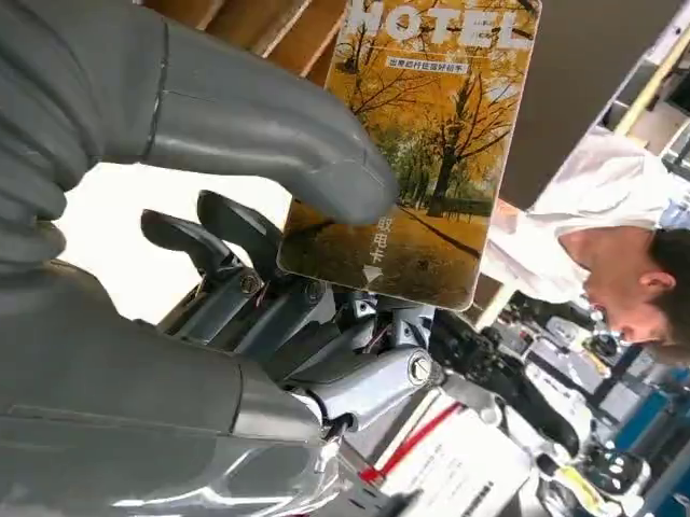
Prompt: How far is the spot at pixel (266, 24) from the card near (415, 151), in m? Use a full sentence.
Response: The distance of the spot at pixel (266, 24) from the card near (415, 151) is about 0.148 m.

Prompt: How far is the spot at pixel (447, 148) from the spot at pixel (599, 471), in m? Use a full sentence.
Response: The distance of the spot at pixel (447, 148) from the spot at pixel (599, 471) is about 2.261 m.

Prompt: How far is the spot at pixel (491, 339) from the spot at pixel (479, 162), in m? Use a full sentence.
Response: The distance of the spot at pixel (491, 339) from the spot at pixel (479, 162) is about 2.233 m.

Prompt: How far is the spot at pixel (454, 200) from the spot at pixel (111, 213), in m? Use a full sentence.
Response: The distance of the spot at pixel (454, 200) from the spot at pixel (111, 213) is about 0.330 m.

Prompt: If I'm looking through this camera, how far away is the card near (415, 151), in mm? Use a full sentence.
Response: Along the camera's viewing axis, the card near (415, 151) is 119 mm out.

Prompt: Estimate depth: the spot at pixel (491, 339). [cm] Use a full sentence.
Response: The camera sees the spot at pixel (491, 339) at a depth of 220.1 cm.

